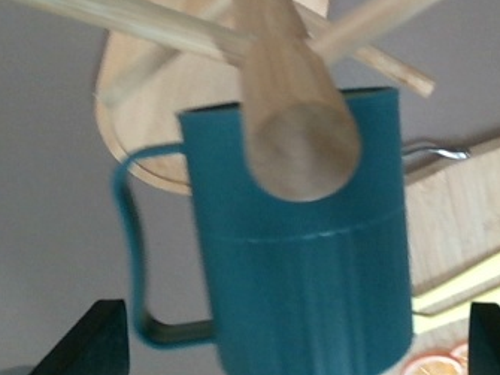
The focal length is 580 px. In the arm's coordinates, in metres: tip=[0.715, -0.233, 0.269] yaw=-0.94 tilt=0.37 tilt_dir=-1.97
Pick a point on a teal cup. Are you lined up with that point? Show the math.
Teal cup: at (308, 278)
Where the gripper would land: (298, 335)
Gap right in the picture ≈ 0.003 m
Gap up in the picture ≈ 0.024 m
Picture right, in the arm's axes = (cos(yaw), sin(yaw)) = (cos(-0.94), sin(-0.94)) = (0.590, -0.808)
Picture up, in the arm's axes = (-sin(yaw), cos(yaw)) = (0.808, 0.590)
Move = gap right * picture right + gap up * picture up = 0.003 * (0.590, -0.808) + 0.024 * (0.808, 0.590) = (0.021, 0.012) m
Goal = tip + move = (0.715, -0.233) + (0.021, 0.012) = (0.736, -0.221) m
Distance to move = sqrt(0.021^2 + 0.012^2) = 0.024 m
Lined up (within 0.02 m)? 0.024 >= 0.02, so no
